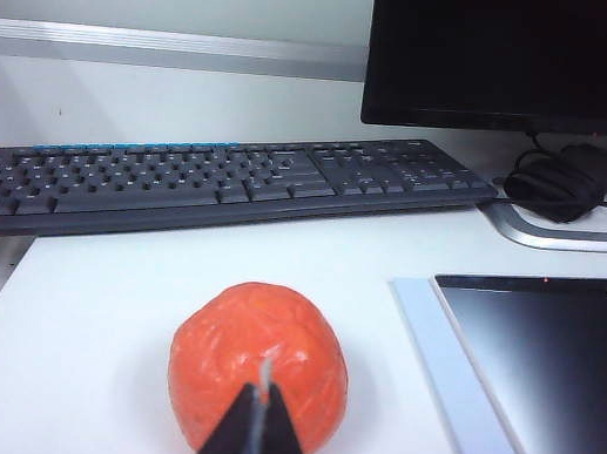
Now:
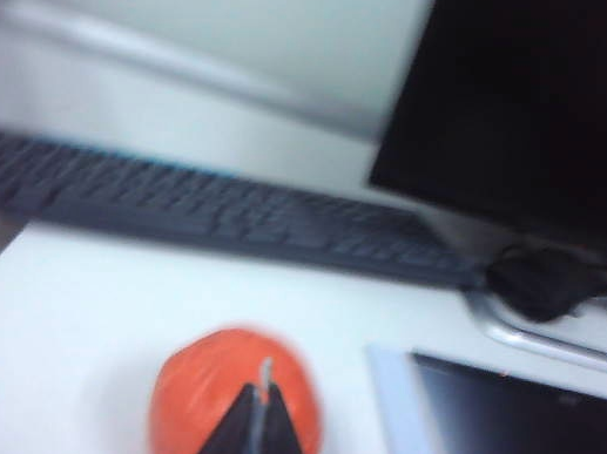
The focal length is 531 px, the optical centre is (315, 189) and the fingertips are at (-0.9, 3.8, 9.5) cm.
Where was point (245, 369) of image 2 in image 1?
[252, 322]
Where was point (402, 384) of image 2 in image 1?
[433, 308]
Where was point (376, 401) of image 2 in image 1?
[408, 330]
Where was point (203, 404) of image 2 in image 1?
[215, 361]
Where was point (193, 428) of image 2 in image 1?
[209, 387]
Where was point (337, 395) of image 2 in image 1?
[365, 331]
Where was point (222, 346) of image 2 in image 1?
[227, 305]
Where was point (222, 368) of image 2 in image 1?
[229, 325]
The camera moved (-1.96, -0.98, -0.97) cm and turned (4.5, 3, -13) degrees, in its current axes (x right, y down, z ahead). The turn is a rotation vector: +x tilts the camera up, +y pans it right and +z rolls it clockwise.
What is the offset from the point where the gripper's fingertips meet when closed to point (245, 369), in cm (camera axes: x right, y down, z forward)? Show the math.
Match in image 1: (252, 322)
Lens distortion: small
Corrected for the turn = (252, 322) rotated by (-4.5, -3, 13) degrees = (188, 347)
Shift in x = 188 - 245 = -57 px
Pixels from centre = 188 - 315 = -127 px
Depth = (focal length * move right - pixels from centre * move ahead) / shift = (531 * (-1.96) - (-127) * (-0.97)) / (-57) = (-1040.76 - 123.19) / (-57) = -1163.95 / (-57) = 20.4 cm
Right of the camera = (x - centre x) * depth / focal length = (245 - 315) * 20.4 / 531 = -2.7 cm
Down from the camera = (y - centre y) * depth / focal length = (369 - 189) * 20.4 / 531 = 6.9 cm
From the fingertips = (right, down, depth) - fingertips = (-2.7, 6.9, 20.4) - (-0.9, 3.8, 9.5) = (-1.8, 3.1, 10.9) cm
Is that point where the fingertips would close? no
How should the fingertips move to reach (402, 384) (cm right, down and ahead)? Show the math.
Match in image 1: (433, 308)
Lens distortion: small
Corrected for the turn = (433, 308) rotated by (-4.5, -3, 13) degrees = (372, 372)
Shift in x = 372 - 402 = -30 px
Pixels from centre = 372 - 315 = 57 px
Depth = (focal length * move right - pixels from centre * move ahead) / shift = (531 * (-1.96) - 57 * (-0.97)) / (-30) = (-1040.76 - (-55.29)) / (-30) = -985.47 / (-30) = 32.8 cm
Right of the camera = (x - centre x) * depth / focal length = (402 - 315) * 32.8 / 531 = 5.4 cm
Down from the camera = (y - centre y) * depth / focal length = (384 - 189) * 32.8 / 531 = 12.0 cm
From the fingertips = (right, down, depth) - fingertips = (5.4, 12.0, 32.8) - (-0.9, 3.8, 9.5) = (6.3, 8.2, 23.3) cm
Is that point where the fingertips would close? no
